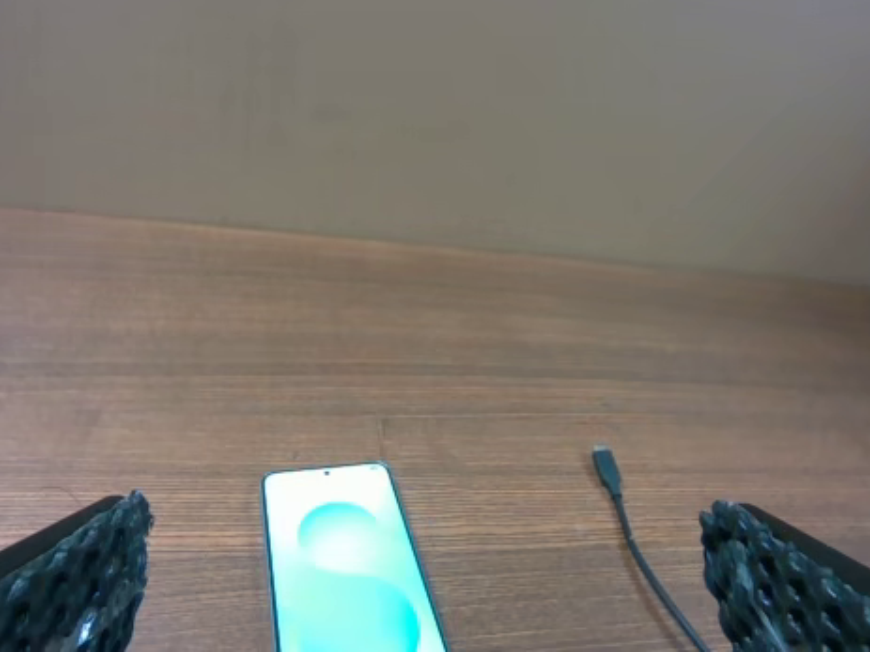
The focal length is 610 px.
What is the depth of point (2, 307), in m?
0.415
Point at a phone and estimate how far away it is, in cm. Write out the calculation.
Location: (350, 596)
Edge pixels: (270, 570), (416, 556)
Span in the image = sqrt((416 - 270)**2 + (570 - 556)**2) = 147 px
Physical span ~ 6.7 cm
Distance from the camera = focal length * physical span / span in the image = 610 * 6.7 / 147 = 27.8 cm
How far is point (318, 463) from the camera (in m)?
0.345
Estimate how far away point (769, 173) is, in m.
0.674
